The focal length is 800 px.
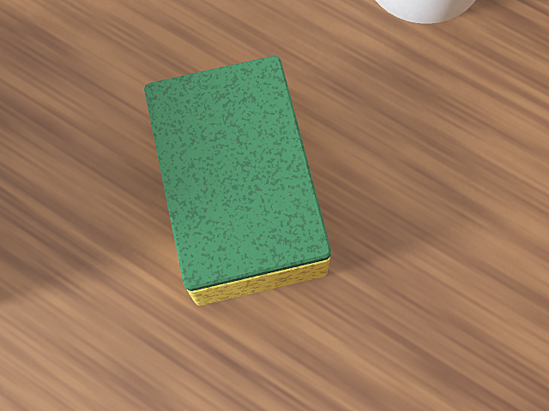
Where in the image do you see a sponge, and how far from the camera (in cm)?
(237, 181), 32.4 cm

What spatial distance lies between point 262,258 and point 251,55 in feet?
0.380

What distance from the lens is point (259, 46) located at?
38.4cm

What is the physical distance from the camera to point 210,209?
1.050 feet

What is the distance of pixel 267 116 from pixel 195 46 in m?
0.075

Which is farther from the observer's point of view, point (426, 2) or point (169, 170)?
point (426, 2)

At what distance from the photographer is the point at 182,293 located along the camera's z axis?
1.142 feet

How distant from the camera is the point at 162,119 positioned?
33.3 cm

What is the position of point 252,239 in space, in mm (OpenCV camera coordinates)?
(-9, 13, 316)

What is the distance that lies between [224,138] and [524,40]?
158mm

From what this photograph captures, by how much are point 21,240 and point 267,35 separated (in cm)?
14.9

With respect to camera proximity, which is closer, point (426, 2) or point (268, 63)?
point (268, 63)

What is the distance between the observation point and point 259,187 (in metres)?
0.323

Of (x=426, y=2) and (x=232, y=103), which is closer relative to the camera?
(x=232, y=103)

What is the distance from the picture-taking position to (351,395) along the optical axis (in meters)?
0.333

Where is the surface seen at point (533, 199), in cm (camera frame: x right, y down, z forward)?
(11.6, -0.2, 35.7)

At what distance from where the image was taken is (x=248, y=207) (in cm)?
32.0

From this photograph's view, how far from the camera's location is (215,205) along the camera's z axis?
32.1 cm
